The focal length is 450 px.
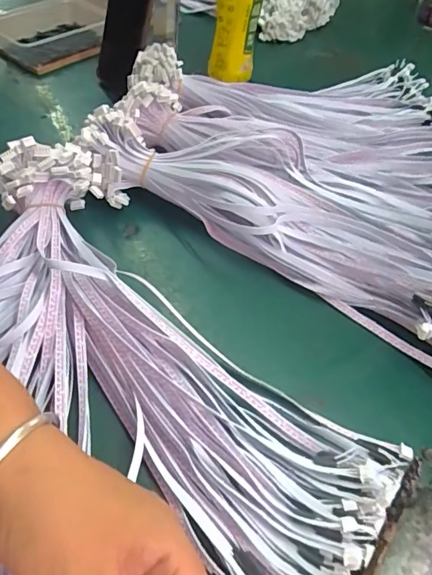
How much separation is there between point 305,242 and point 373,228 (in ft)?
0.22

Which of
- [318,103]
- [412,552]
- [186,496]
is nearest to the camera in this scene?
[412,552]

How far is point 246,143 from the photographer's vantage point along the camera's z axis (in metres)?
0.43

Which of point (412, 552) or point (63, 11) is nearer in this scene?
point (412, 552)

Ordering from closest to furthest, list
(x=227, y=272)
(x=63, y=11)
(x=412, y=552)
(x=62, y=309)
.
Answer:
1. (x=412, y=552)
2. (x=62, y=309)
3. (x=227, y=272)
4. (x=63, y=11)

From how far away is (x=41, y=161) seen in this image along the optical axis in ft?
1.21

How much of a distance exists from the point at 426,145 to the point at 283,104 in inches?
6.65

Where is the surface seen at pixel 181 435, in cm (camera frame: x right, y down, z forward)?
(-2.3, 9.7, 29.9)

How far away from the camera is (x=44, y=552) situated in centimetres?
17.2

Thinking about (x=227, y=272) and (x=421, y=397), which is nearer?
(x=421, y=397)

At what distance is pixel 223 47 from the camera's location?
1.933ft

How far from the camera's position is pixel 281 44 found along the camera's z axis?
728 mm

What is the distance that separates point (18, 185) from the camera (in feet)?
1.22

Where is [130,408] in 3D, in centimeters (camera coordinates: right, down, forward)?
(-6.0, 8.3, 31.2)

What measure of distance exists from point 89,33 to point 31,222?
42.8 cm

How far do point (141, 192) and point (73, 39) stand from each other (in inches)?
13.50

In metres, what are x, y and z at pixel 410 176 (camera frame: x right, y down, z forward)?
(0.205, -0.119, 0.477)

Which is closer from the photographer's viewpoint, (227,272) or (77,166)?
(77,166)

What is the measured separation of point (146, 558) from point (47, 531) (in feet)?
0.14

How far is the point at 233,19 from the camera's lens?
22.02 inches

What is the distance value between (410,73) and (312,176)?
0.29m

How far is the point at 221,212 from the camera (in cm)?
39.5

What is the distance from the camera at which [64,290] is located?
13.38 inches
